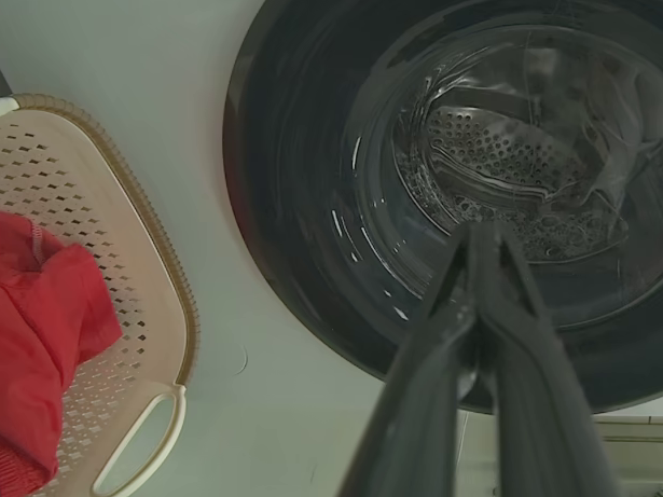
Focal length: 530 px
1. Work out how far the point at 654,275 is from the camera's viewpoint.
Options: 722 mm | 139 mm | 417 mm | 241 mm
417 mm
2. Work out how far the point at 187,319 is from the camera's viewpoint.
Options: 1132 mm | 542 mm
542 mm
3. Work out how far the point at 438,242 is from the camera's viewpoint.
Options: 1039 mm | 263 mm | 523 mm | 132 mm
523 mm
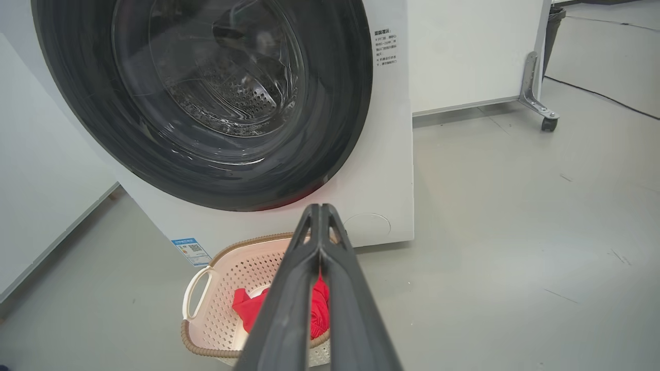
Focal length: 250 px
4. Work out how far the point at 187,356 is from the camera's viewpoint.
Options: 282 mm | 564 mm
564 mm
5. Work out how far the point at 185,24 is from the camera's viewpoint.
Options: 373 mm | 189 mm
373 mm
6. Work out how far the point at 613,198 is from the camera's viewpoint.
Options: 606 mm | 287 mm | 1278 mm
606 mm
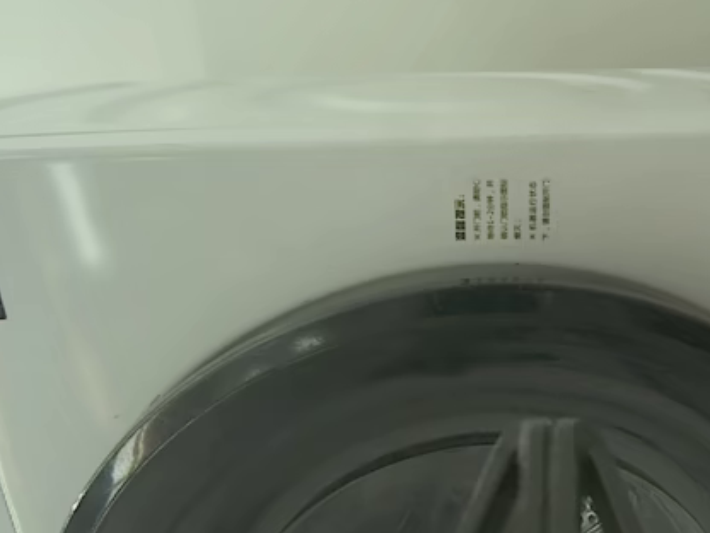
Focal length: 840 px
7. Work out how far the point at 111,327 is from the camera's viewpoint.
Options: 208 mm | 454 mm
454 mm
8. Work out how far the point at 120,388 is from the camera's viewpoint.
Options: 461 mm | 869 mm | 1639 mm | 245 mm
461 mm
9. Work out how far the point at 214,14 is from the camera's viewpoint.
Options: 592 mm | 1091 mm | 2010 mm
1091 mm
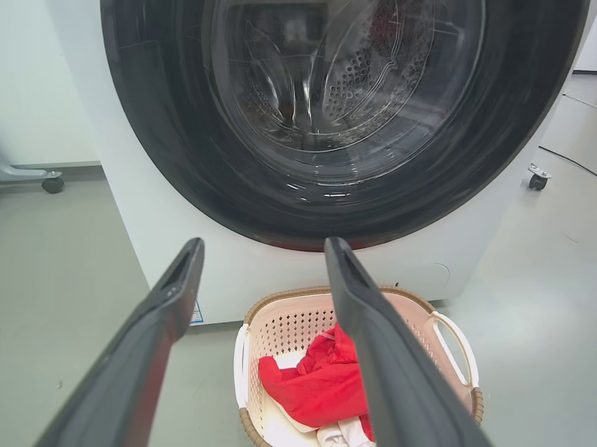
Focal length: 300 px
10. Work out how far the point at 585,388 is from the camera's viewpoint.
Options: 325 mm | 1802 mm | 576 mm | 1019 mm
576 mm
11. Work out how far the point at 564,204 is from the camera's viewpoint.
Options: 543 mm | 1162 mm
1162 mm
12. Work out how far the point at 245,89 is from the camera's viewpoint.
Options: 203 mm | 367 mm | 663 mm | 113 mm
367 mm
